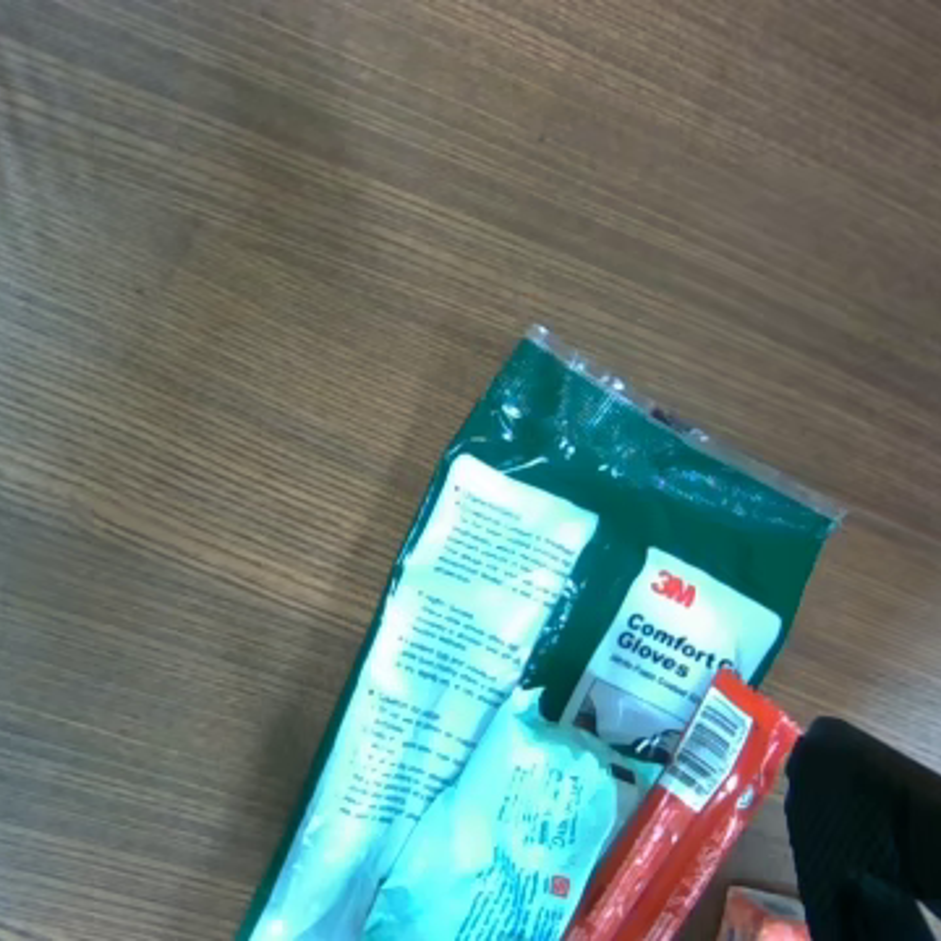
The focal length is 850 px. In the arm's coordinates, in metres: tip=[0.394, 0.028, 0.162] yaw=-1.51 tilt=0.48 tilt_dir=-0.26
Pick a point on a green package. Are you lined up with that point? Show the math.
Green package: pixel (610, 552)
Where the gripper would land: (253, 578)
Offset right in the image ~ 0.113 m
Offset up in the image ~ 0.009 m
Image right, in the arm's axes = (cos(yaw), sin(yaw)) = (cos(-1.51), sin(-1.51)) = (0.061, -0.998)
Image up, in the arm's axes = (-sin(yaw), cos(yaw)) = (0.998, 0.061)
Move = offset right * image right + offset up * image up = 0.113 * (0.061, -0.998) + 0.009 * (0.998, 0.061) = (0.016, -0.112) m
New position = tip + move = (0.394, 0.028) + (0.016, -0.112) = (0.410, -0.084) m
Distance to move = sqrt(0.016**2 + (-0.112)**2) = 0.113 m
Lined up (within 0.02 m)? 0.113 >= 0.02, so no
